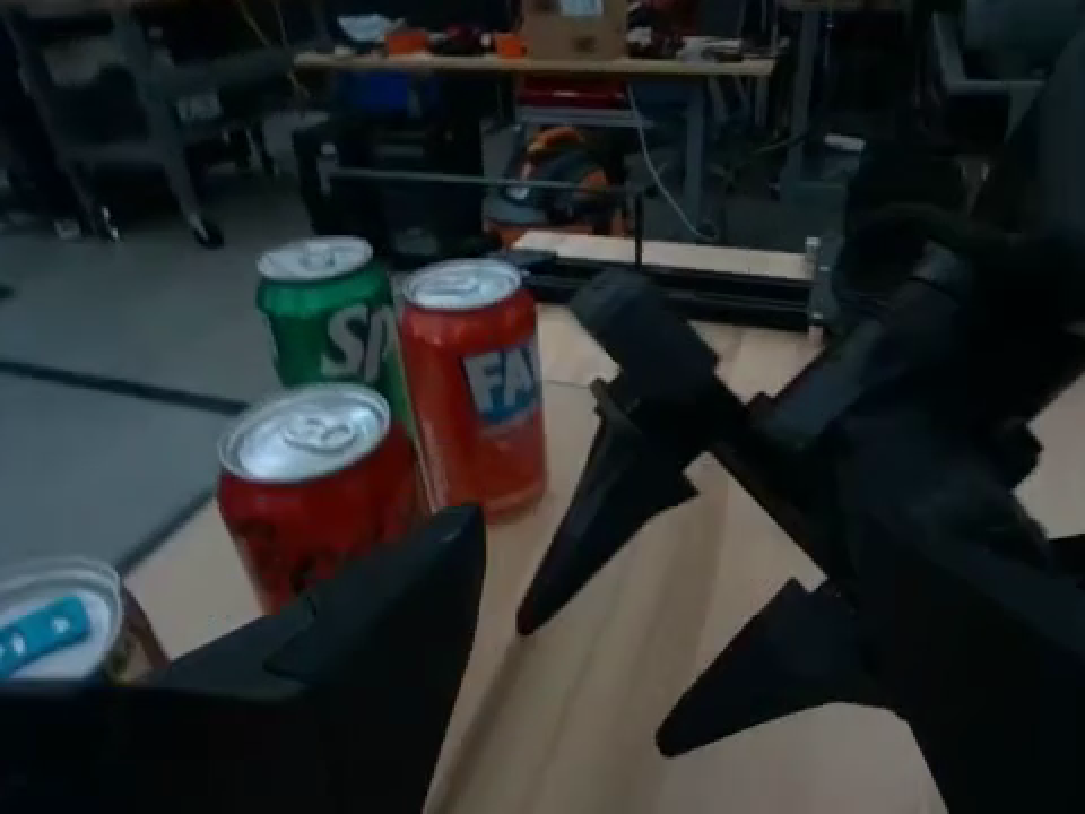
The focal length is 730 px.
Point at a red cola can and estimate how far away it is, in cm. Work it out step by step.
Position in the image: (317, 455)
Endpoints: (226, 527), (405, 437)
Span in the image = √((405 − 226)² + (527 − 437)²) = 200 px
Physical span ≈ 6.1 cm
Depth = focal length × physical span ÷ span in the image = 730 × 6.1 ÷ 200 = 22.3 cm
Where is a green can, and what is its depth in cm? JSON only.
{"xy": [326, 301], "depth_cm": 35.0}
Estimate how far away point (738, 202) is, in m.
3.491
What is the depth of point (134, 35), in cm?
300.7
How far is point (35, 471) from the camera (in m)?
1.988
